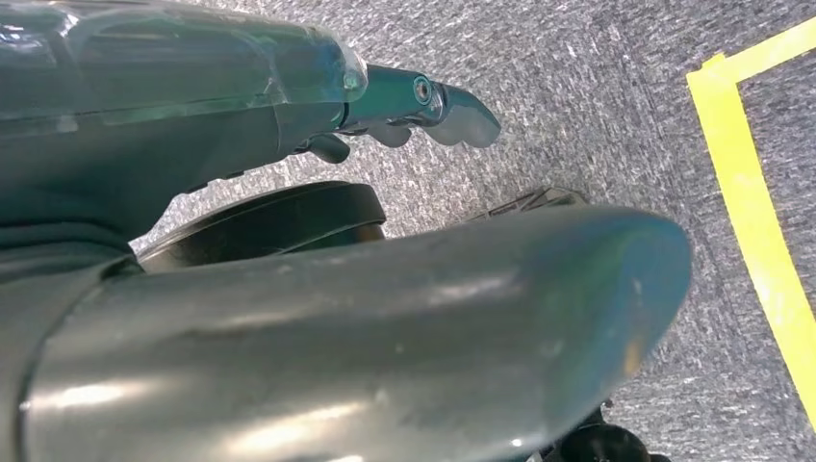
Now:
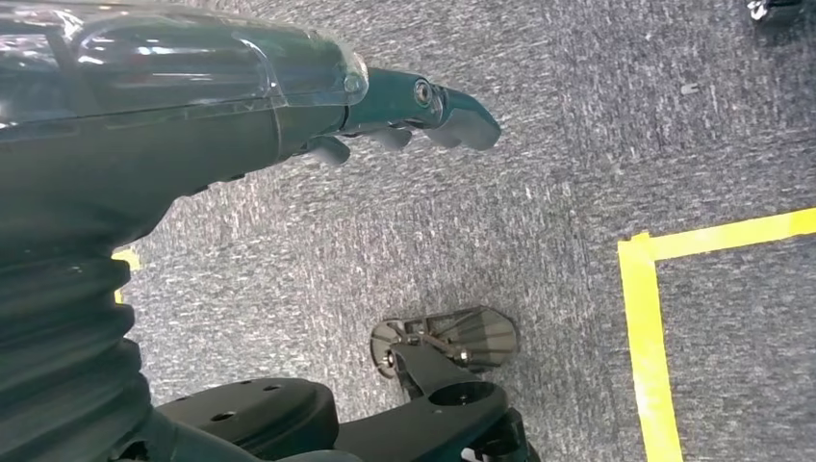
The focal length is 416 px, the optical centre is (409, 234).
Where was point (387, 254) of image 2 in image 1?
[435, 160]
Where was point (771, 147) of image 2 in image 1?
out of view
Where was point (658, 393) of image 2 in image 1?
[765, 233]
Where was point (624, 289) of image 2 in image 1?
[704, 126]
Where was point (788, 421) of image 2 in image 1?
out of view
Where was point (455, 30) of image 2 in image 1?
out of view
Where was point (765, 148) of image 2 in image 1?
out of view
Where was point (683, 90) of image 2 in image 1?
out of view
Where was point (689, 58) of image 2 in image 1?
out of view
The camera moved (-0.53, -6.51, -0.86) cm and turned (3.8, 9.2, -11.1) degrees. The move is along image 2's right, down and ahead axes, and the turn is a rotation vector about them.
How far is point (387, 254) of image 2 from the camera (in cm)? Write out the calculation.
Same point in image 1: (435, 160)
Lens distortion: small
Without the rotation = (435, 160) rotated by (-3.8, -9.2, 11.1) degrees = (380, 188)
Disparity in y = 188 − 254 = -66 px
Pixels from centre = 188 − 234 = -46 px
Depth = (focal length × move down − pixels from centre × move ahead) / disparity = (416 × (-6.51) − (-46) × (-0.86)) / (-66) = (-2708.16 − 39.56) / (-66) = -2747.72 / (-66) = 41.6 cm
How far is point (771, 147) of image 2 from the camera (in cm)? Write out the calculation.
Same point in image 1: out of view, so can't triangulate
Depth ≈ 29.9 cm
